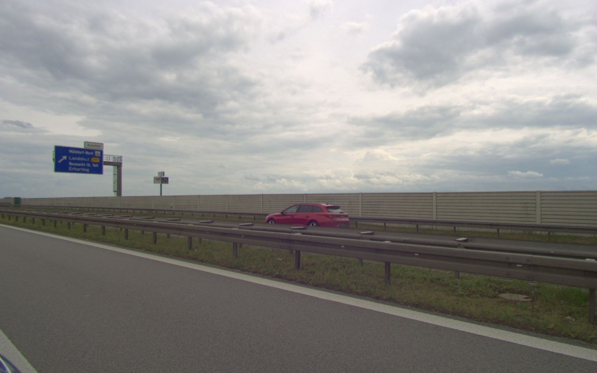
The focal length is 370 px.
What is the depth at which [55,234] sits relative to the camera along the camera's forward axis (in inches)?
615

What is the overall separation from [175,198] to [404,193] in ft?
91.2

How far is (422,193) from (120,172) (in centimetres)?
4830

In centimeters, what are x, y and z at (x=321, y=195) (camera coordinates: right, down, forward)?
(169, 59, 2634)

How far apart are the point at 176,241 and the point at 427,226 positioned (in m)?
14.2

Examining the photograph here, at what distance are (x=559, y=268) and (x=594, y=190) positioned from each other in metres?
15.0

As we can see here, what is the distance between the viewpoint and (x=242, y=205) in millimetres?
32774

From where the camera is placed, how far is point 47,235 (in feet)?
50.4

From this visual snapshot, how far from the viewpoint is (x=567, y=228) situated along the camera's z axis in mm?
14870

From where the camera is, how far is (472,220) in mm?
19126

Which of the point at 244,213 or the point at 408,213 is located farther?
the point at 244,213

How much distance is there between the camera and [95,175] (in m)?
53.2

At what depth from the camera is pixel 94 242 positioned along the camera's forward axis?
12.3m

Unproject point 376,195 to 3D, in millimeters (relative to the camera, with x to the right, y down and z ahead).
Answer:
(4916, 568, 23155)

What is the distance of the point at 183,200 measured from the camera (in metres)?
39.9

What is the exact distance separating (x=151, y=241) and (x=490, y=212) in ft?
52.0

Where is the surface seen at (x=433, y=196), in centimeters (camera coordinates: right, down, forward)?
(752, 55, 2044)

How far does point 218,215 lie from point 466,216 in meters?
20.6

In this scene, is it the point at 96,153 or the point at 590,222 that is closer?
the point at 590,222

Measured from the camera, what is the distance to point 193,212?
38384mm

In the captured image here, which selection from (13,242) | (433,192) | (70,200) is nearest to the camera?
(13,242)

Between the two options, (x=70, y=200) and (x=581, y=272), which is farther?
(x=70, y=200)

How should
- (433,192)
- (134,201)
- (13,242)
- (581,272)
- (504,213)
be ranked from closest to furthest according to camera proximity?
(581,272) < (13,242) < (504,213) < (433,192) < (134,201)
